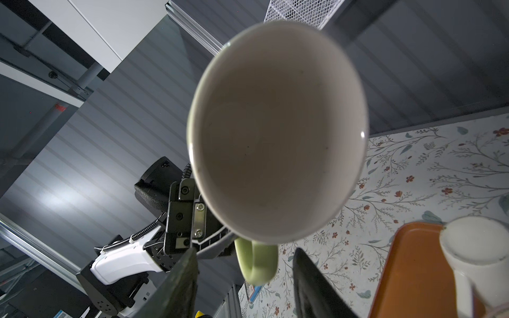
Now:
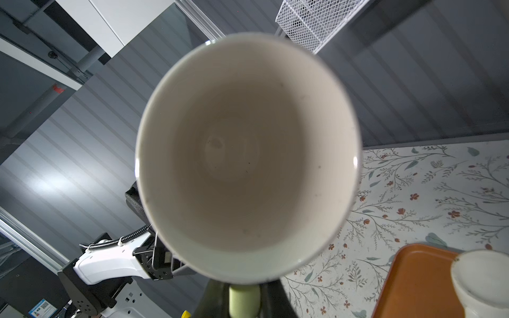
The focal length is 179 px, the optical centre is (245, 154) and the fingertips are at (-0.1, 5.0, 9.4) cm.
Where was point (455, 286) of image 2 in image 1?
[444, 251]
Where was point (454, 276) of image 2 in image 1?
[442, 243]
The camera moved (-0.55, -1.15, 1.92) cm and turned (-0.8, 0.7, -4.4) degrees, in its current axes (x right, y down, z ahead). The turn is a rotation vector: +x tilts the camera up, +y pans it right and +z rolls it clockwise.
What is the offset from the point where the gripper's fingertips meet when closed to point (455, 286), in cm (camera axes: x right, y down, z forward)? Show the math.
Same point in image 1: (444, 251)
Lens distortion: small
Corrected for the turn = (444, 251) rotated by (0.8, -0.7, 4.4) degrees = (430, 261)
Shift in x = 430 - 455 = -25 px
Pixels from centre = 430 - 245 = 185 px
Depth = (focal length × move right - pixels from centre × move ahead) / shift = (179 × (-0.55) - 185 × 1.92) / (-25) = (-98.45 - 355.2) / (-25) = -453.65 / (-25) = 18.1 cm
Right of the camera ≈ 21.4 cm
Down from the camera ≈ 12.4 cm
From the fingertips = (right, down, depth) - fingertips = (21.4, 12.4, 18.1) - (-0.1, 5.0, 9.4) = (21.5, 7.4, 8.7) cm
Is that point where the fingertips would close? no
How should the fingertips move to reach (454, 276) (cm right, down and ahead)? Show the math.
Same point in image 1: (442, 243)
Lens distortion: small
Corrected for the turn = (442, 243) rotated by (0.8, -0.7, 4.4) degrees = (429, 253)
Shift in x = 429 - 454 = -25 px
Pixels from centre = 429 - 245 = 184 px
Depth = (focal length × move right - pixels from centre × move ahead) / shift = (179 × (-0.55) - 184 × 1.92) / (-25) = (-98.45 - 353.28) / (-25) = -451.73 / (-25) = 18.1 cm
Right of the camera ≈ 21.2 cm
Down from the camera ≈ 11.6 cm
From the fingertips = (right, down, depth) - fingertips = (21.2, 11.6, 18.1) - (-0.1, 5.0, 9.4) = (21.3, 6.6, 8.7) cm
Is that point where the fingertips would close? no
